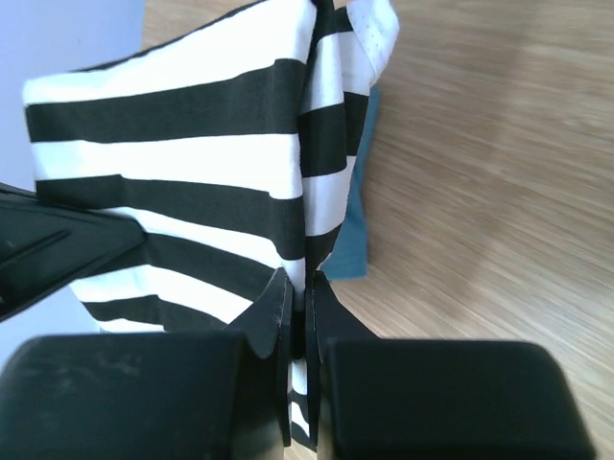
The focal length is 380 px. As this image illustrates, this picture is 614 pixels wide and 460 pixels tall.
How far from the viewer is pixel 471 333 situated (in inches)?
9.17

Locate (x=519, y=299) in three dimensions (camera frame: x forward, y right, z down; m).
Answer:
(0.211, 0.120, 0.040)

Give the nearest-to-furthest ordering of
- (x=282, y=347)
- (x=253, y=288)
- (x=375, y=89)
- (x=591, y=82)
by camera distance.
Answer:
(x=282, y=347), (x=253, y=288), (x=591, y=82), (x=375, y=89)

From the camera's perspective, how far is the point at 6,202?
0.580 ft

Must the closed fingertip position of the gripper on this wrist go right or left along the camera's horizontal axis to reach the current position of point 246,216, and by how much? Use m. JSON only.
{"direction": "left", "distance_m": 0.021}

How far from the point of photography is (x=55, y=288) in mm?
193

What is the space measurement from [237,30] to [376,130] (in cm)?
16.4

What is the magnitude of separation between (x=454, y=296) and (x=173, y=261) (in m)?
0.170

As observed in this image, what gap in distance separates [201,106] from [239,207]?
3.8cm

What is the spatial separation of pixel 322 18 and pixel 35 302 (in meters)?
0.193

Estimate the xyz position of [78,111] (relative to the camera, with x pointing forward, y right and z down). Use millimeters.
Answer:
(174, -108, -55)

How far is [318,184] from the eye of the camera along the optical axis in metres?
0.111

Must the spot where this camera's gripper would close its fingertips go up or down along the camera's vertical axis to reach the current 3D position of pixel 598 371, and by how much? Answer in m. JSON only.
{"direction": "down", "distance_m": 0.055}

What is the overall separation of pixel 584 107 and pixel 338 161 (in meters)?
0.149

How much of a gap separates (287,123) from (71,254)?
156 mm

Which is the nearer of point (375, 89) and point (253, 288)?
point (253, 288)

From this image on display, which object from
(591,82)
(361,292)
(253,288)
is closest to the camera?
(253,288)

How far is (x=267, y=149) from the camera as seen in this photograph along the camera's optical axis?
0.374 feet

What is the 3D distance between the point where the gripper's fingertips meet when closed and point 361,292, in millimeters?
149

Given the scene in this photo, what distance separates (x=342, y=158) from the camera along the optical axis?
0.109 m

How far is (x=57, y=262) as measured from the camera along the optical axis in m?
0.193

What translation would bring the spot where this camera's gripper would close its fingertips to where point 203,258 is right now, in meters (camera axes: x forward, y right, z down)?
(0.024, -0.045, -0.005)

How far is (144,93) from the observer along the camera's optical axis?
0.149 meters

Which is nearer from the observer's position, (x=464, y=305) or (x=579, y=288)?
(x=579, y=288)

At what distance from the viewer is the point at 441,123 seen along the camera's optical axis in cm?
22.9

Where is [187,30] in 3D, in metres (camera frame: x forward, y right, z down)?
(0.406, -0.132, -0.217)

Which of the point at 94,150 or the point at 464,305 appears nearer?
the point at 94,150
